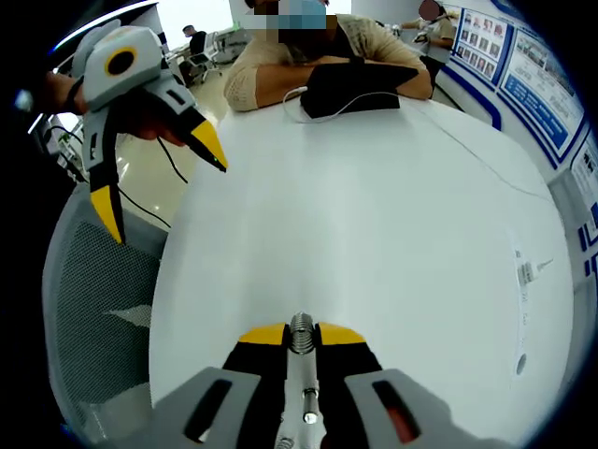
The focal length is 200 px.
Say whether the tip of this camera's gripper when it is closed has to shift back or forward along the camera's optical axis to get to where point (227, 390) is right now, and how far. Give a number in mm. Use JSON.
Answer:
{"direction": "back", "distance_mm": 81}

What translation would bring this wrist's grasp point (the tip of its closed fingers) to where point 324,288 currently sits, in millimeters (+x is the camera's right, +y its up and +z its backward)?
(19, 2, -76)

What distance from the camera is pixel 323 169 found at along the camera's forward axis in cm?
27.2

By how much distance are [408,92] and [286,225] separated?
0.494 meters

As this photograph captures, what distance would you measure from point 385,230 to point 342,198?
6.8 cm

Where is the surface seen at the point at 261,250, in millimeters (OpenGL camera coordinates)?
(-48, -21, -222)

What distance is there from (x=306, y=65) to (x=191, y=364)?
1.865ft

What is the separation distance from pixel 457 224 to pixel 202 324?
1.190 feet

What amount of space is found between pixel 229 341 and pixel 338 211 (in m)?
0.199

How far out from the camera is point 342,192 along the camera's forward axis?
253 mm

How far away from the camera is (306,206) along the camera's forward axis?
0.805ft

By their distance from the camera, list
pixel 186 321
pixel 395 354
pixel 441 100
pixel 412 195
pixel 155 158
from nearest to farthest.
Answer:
1. pixel 395 354
2. pixel 186 321
3. pixel 412 195
4. pixel 155 158
5. pixel 441 100

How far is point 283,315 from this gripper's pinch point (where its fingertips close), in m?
0.074

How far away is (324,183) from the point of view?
10.24 inches

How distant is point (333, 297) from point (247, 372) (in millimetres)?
150

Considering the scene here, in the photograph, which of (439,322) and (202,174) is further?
(202,174)

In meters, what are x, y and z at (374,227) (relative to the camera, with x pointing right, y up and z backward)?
(0.087, 0.005, -0.229)

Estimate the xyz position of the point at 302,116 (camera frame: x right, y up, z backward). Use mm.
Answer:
(-1, 226, -338)

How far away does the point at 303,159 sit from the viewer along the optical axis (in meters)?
0.283

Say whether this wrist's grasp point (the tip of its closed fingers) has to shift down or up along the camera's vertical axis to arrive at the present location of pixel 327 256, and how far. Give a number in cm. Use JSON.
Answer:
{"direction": "up", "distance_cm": 3.4}

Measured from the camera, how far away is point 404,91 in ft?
1.216

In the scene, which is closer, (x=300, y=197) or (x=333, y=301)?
(x=333, y=301)

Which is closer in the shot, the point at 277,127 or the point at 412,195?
the point at 412,195

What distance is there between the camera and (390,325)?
0.179 m

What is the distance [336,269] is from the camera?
0.209 meters

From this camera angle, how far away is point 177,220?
24.6 cm

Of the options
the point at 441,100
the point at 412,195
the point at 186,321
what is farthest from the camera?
the point at 441,100
